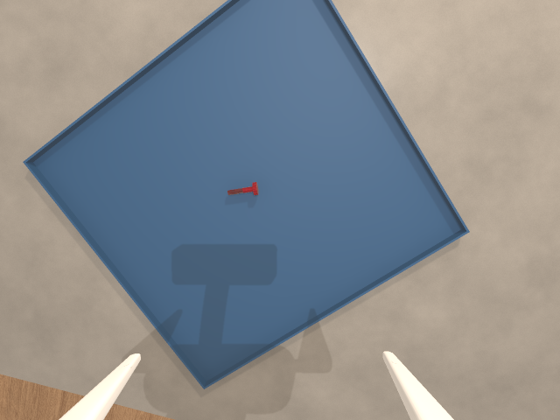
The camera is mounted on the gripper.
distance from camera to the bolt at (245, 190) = 28.5 cm
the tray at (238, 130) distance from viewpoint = 28.4 cm
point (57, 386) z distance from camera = 34.3 cm
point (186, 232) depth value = 30.3 cm
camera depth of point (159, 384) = 33.8 cm
